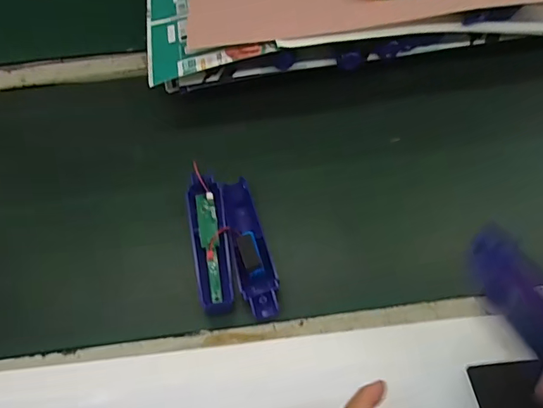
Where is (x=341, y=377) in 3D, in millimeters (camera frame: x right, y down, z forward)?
(63, 155, 409)

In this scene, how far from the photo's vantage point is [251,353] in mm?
418

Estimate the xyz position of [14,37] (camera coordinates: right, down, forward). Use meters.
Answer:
(-0.542, -0.351, 0.963)

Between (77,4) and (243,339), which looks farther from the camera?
(77,4)

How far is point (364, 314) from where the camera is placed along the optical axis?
1.418 ft

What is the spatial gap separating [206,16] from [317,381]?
466 mm

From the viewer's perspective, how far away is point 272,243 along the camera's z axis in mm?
551

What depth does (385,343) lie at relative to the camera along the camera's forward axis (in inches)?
16.28

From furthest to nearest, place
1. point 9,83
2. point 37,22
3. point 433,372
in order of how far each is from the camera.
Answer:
point 37,22
point 9,83
point 433,372

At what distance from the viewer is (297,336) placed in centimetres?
42.5

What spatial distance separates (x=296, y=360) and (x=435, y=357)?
0.122m

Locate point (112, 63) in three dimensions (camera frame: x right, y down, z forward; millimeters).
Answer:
(-241, -213, 695)

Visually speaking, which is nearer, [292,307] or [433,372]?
[433,372]

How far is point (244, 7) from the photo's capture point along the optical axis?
1.946 feet

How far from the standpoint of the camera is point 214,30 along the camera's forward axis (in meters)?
0.588

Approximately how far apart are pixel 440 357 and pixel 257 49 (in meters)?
0.401

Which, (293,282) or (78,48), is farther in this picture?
(78,48)

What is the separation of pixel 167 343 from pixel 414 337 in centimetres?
22.7

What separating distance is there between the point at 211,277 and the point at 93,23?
808mm

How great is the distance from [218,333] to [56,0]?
886mm

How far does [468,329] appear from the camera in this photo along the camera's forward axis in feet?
1.321

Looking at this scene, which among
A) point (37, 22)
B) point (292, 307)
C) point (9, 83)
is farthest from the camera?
point (37, 22)

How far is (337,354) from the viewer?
417 millimetres
